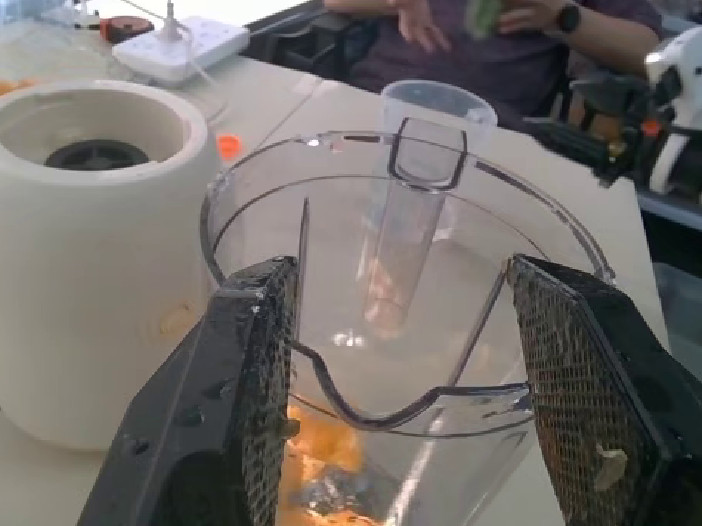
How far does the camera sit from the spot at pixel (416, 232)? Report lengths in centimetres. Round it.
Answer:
25 cm
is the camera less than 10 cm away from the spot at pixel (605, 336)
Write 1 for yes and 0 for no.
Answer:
1
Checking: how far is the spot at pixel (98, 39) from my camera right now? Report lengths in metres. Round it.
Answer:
0.72 m
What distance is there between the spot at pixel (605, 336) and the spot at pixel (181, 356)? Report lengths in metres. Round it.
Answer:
0.05 m
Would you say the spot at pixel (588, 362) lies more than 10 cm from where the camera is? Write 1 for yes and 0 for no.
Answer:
0
